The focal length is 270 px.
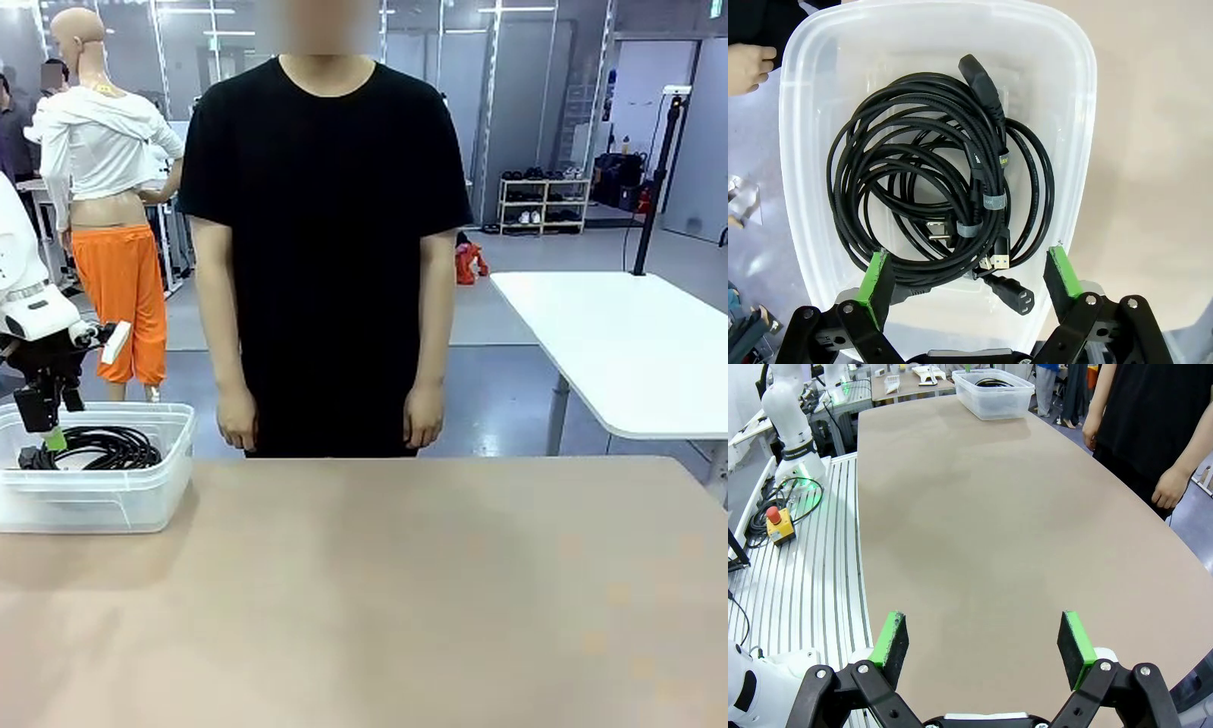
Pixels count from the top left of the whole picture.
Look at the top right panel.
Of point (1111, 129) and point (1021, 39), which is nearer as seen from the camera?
point (1021, 39)

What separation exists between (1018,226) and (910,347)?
29.2 cm

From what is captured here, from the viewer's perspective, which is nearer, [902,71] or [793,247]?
[902,71]

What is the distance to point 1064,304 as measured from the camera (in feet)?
0.344

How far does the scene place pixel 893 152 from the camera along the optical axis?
0.216 meters

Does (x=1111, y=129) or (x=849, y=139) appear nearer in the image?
(x=849, y=139)

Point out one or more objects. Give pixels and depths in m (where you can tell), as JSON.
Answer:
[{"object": "cables", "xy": [932, 182]}, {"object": "clear plastic bin", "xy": [1060, 98]}, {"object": "chunky black plug", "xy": [1013, 292], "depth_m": 0.203}]

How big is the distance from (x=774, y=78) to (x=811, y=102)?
1.431 m

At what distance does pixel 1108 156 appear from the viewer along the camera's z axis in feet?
0.864

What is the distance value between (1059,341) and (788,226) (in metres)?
1.818

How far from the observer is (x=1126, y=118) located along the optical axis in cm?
24.8

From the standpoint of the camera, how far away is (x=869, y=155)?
214mm

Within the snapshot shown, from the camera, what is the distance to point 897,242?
308 millimetres

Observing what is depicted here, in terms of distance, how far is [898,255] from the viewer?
31.4 cm

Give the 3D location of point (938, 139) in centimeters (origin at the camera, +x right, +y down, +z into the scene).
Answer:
(-2.9, -4.2, 24.8)

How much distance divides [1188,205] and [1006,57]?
28.6cm

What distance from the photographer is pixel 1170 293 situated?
319mm

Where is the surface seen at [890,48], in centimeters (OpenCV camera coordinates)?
(-7.2, -12.6, 22.4)
